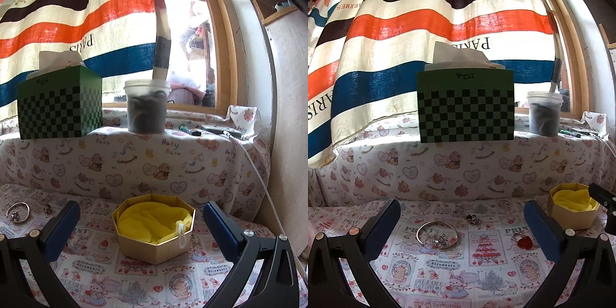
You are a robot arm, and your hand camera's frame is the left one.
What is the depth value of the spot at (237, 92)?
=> 34.3 centimetres
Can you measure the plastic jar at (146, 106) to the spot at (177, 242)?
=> 22.6 centimetres
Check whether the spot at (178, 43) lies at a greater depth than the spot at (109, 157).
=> yep
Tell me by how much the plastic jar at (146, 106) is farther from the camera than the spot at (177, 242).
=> 11.1 centimetres
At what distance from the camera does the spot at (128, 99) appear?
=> 26.8 centimetres
